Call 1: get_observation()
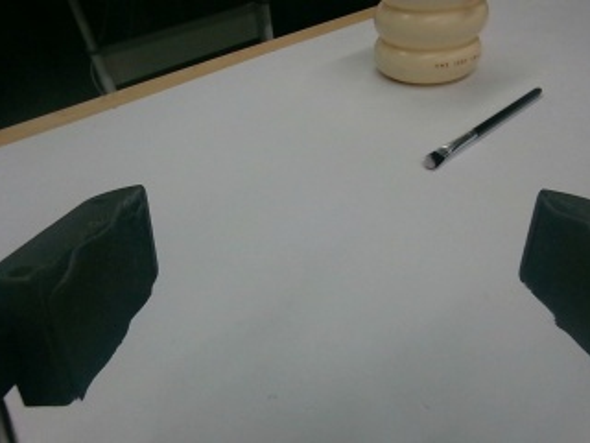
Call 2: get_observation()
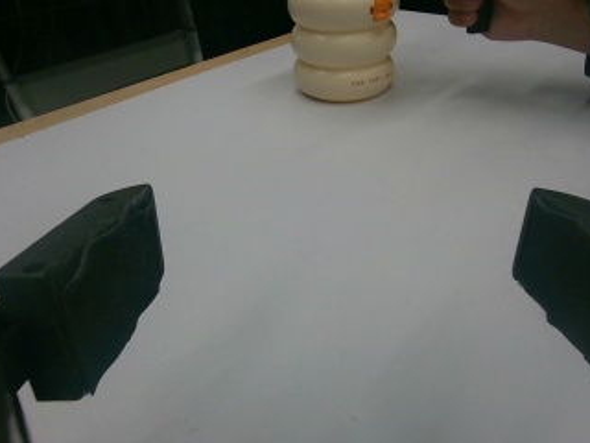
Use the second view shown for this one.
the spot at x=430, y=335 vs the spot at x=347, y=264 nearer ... the spot at x=430, y=335
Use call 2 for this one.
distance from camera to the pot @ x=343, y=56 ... 36.1 cm
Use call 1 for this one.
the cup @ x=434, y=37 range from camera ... 34.4 cm
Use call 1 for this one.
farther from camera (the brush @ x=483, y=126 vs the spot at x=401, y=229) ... the brush @ x=483, y=126
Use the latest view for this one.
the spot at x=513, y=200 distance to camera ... 25.6 cm
